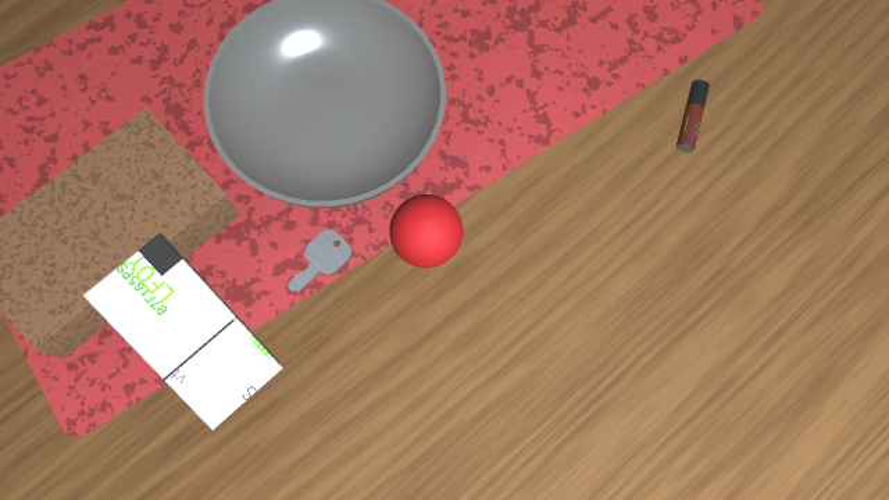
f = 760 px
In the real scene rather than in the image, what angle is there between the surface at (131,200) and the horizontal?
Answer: 0°
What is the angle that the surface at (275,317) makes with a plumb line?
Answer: 88°
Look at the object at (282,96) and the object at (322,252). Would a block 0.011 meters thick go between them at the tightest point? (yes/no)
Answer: yes
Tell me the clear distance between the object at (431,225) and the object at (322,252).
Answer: 0.025 meters
